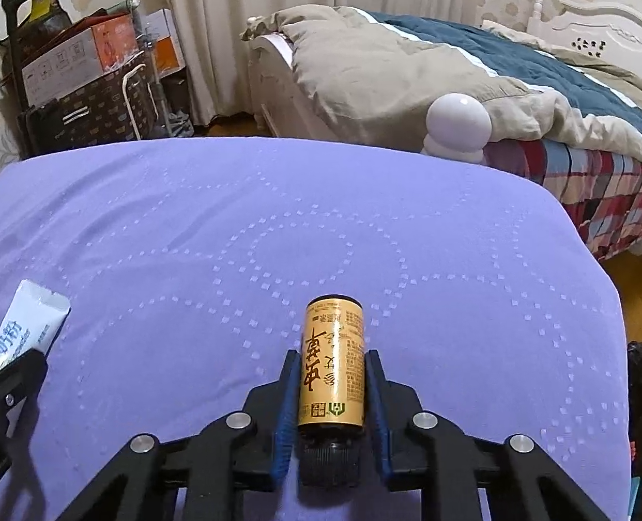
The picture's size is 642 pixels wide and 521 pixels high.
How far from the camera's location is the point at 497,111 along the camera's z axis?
0.888 ft

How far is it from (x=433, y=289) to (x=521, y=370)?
59 mm

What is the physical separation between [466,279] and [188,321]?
140mm

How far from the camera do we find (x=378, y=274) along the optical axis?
15.6 cm

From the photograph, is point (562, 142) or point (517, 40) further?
point (517, 40)

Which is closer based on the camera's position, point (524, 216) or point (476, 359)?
point (476, 359)

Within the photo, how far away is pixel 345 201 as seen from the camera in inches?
7.77

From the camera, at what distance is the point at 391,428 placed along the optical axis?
0.243 feet

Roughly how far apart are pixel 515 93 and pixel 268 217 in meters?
0.317

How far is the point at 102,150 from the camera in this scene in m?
0.290

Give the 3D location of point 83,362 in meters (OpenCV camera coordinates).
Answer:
(-0.123, 0.050, 0.125)

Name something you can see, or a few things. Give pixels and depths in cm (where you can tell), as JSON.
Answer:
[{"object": "white round post", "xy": [457, 124], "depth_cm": 23.3}, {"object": "bed", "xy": [436, 62], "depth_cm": 34.1}, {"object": "sachet", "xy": [30, 320]}, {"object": "trolley", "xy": [16, 52]}, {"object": "amber bottle", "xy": [333, 331], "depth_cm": 11.2}]

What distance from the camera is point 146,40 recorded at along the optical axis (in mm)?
1025

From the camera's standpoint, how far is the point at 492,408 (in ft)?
0.344

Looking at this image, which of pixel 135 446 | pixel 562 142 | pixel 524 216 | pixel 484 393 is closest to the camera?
pixel 135 446

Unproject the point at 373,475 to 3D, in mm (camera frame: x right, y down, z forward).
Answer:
(18, 76, 94)

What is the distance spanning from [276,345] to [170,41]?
1.650 metres

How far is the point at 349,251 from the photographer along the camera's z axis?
0.168m
